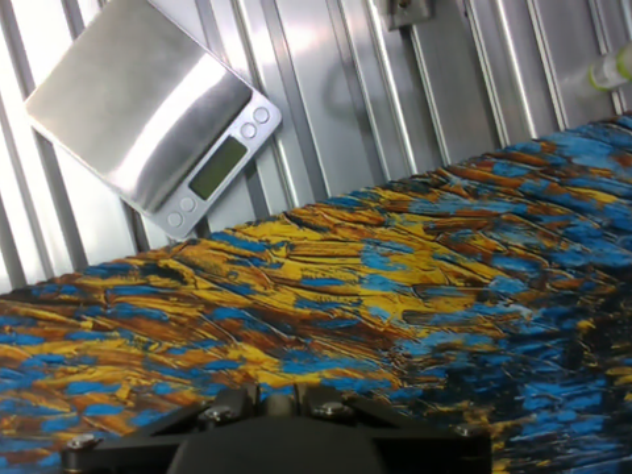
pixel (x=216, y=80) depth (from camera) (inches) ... 13.9
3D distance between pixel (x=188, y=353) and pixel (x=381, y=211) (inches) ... 6.0
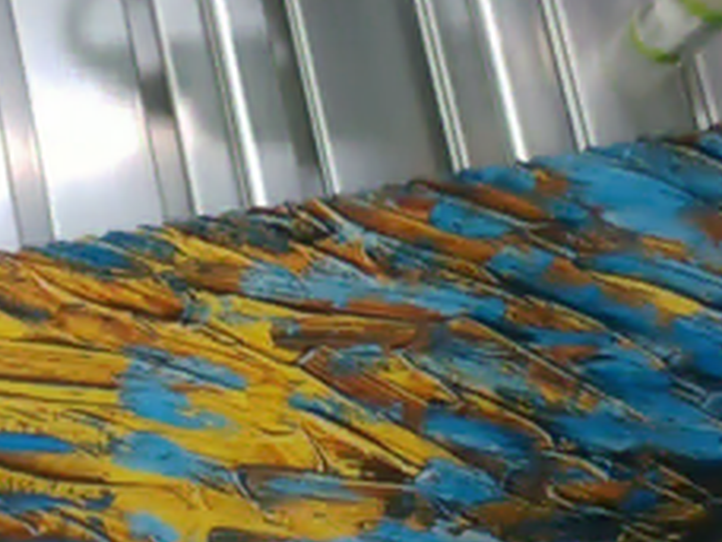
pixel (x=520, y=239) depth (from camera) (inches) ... 16.2
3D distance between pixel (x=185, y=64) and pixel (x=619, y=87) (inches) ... 5.1
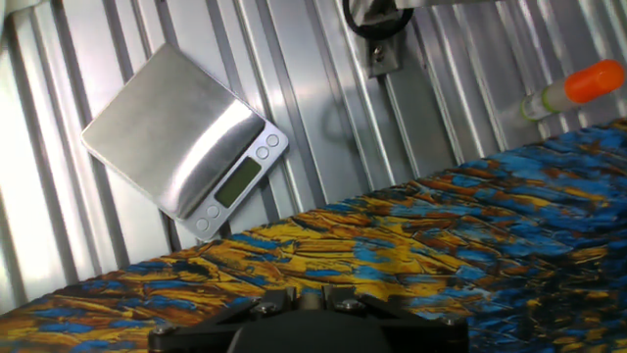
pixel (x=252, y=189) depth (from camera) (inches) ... 13.8
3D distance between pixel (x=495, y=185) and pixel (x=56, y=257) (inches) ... 13.8
